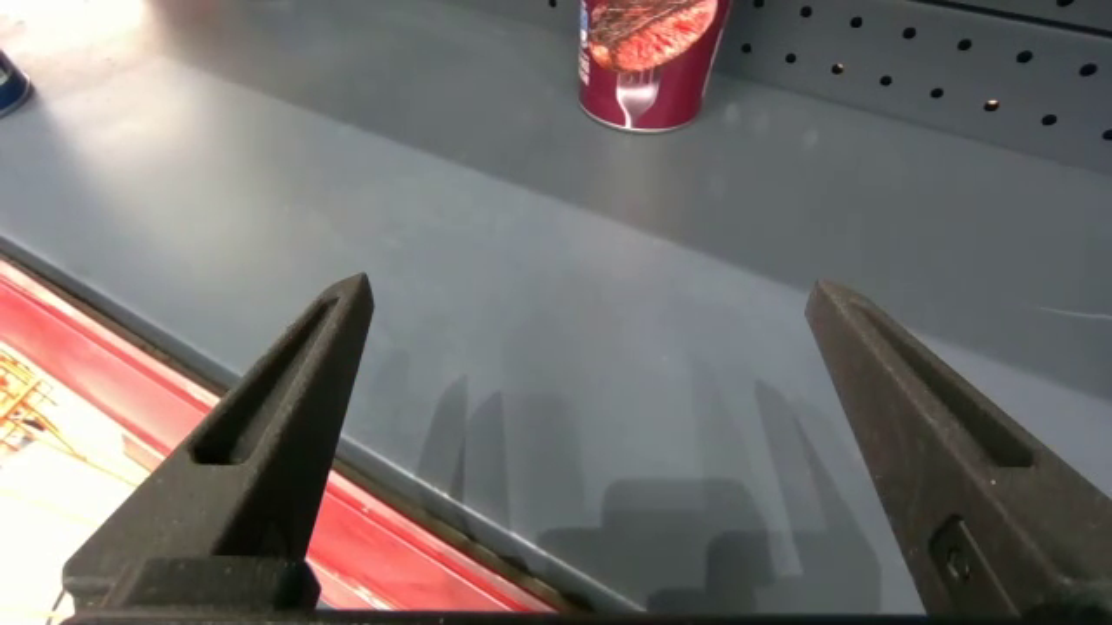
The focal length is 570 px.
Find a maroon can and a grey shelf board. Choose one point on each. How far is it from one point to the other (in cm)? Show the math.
Maroon can: at (650, 40), depth ≈ 25.9 cm
Grey shelf board: at (261, 148), depth ≈ 27.8 cm
Offset across the image ≈ 19.2 cm
Depth offset = 27.8 − 25.9 = 1.9 cm
Distance = √(offset across the image² + depth offset²) = √(19.2² + 1.9²) = 19.3 cm
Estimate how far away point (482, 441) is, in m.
0.186
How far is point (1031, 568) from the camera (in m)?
0.064
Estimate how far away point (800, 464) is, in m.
0.186
